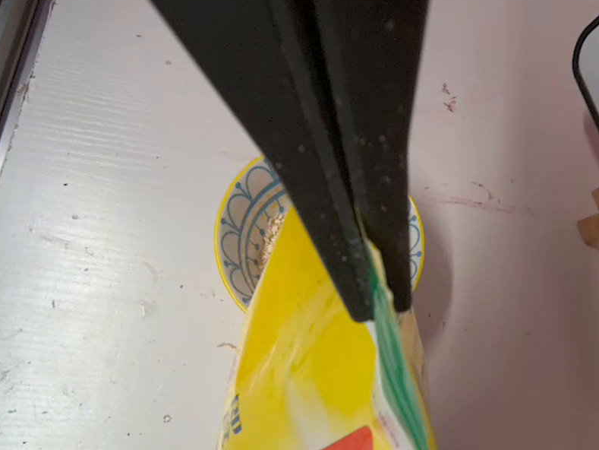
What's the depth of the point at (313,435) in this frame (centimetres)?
13.8 centimetres.
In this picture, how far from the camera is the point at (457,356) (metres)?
The depth is 0.343 metres.
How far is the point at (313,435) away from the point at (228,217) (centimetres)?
approx 19.5 centimetres
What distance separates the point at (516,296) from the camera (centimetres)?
Roughly 36.0 centimetres.
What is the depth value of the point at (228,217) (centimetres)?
About 32.1 centimetres from the camera.
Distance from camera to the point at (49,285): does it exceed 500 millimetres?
no
